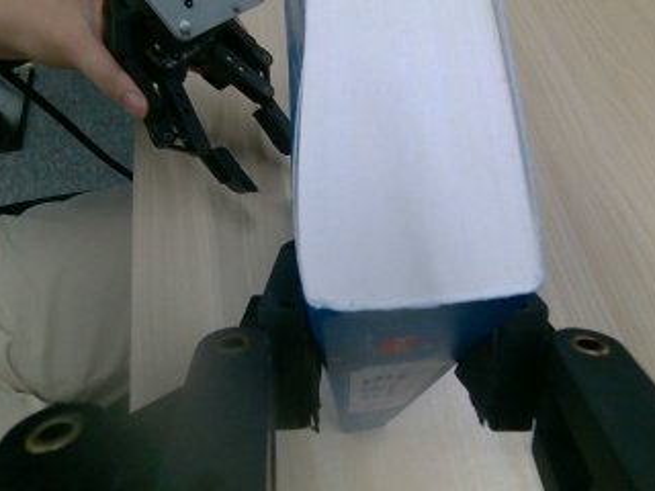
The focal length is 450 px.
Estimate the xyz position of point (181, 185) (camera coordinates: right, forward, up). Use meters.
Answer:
(-0.115, 0.356, 0.048)

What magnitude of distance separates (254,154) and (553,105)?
255 millimetres

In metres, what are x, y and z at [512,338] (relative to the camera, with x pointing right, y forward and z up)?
(0.031, 0.074, -0.016)

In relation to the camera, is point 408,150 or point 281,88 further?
point 281,88

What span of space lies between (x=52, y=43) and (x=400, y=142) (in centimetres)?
29.0

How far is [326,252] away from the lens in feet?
0.20

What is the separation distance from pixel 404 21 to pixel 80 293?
39.9 cm

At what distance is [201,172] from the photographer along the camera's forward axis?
14.17 inches

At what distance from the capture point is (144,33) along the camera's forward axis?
26.3 cm

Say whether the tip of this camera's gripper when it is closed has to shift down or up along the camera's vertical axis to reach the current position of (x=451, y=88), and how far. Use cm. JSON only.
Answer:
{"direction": "up", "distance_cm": 3.0}

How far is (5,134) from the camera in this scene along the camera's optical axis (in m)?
1.27

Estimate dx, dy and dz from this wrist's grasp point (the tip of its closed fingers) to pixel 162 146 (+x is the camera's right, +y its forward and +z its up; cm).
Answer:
(-11.8, 17.5, 7.0)

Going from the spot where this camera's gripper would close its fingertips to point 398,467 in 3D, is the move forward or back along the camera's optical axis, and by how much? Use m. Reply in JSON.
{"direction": "forward", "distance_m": 0.146}

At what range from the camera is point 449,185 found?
62 mm

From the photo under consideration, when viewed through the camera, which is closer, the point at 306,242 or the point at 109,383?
the point at 306,242

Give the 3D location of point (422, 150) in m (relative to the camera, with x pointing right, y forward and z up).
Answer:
(0.014, 0.064, 0.014)

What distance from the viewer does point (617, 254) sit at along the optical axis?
12.04 inches

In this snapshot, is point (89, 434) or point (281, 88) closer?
point (89, 434)

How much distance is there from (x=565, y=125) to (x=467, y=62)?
346 mm

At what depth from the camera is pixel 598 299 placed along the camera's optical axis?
0.960 ft

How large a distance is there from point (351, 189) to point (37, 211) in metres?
0.46

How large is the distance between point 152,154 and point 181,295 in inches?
5.11

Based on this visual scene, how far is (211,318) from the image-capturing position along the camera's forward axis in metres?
0.31

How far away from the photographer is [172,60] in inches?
10.59

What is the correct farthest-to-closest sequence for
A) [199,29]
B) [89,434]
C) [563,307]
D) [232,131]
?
1. [232,131]
2. [563,307]
3. [199,29]
4. [89,434]

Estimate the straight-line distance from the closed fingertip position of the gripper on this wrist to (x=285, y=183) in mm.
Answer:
250

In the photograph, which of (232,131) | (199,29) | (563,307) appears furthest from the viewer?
(232,131)
